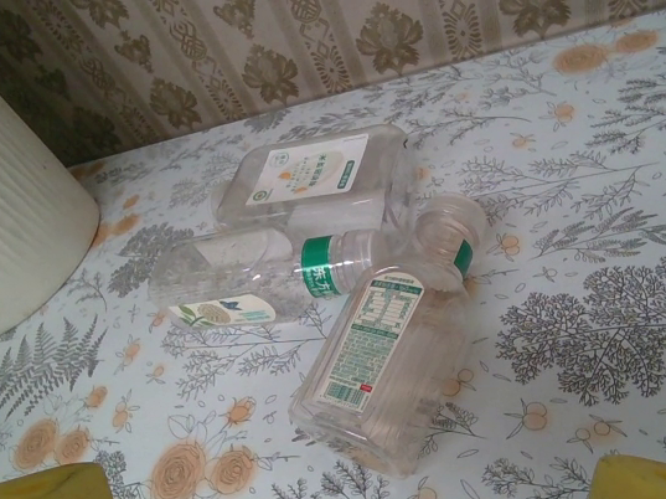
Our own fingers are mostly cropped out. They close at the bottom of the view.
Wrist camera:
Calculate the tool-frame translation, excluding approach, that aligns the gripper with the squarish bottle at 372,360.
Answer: Right 0.013 m / down 0.053 m
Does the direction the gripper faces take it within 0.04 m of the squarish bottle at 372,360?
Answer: No
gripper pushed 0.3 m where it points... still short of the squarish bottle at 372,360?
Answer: No
